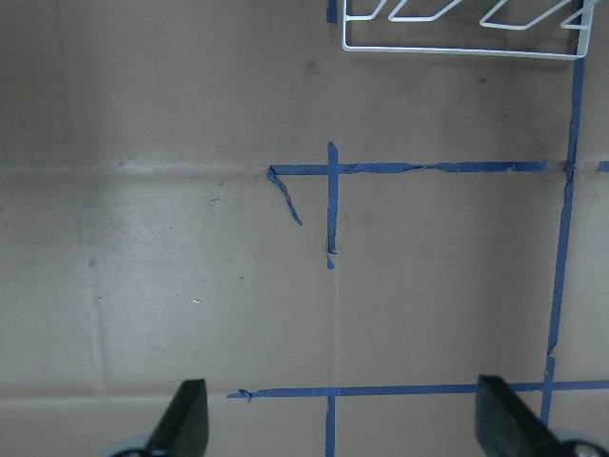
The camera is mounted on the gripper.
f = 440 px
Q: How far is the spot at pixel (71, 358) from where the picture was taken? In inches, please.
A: 18.4 in
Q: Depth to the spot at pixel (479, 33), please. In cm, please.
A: 41.7 cm
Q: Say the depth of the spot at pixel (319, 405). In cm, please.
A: 48.6 cm
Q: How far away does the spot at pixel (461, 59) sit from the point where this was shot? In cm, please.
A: 42.2 cm
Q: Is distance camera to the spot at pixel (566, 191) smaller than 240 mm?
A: no
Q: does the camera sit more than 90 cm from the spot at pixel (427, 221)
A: no
